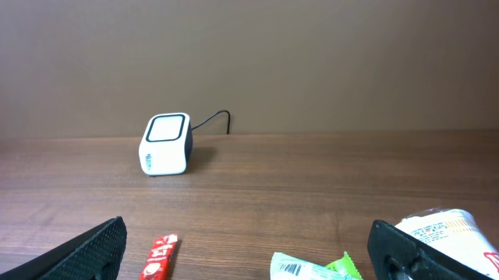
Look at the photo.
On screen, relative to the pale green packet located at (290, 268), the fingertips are higher.
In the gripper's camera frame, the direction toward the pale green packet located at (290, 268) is down.
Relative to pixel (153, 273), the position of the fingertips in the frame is higher.
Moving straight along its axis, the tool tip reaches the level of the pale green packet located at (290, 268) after 0.090 m.
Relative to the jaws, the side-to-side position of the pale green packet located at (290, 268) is 0.039 m to the right.
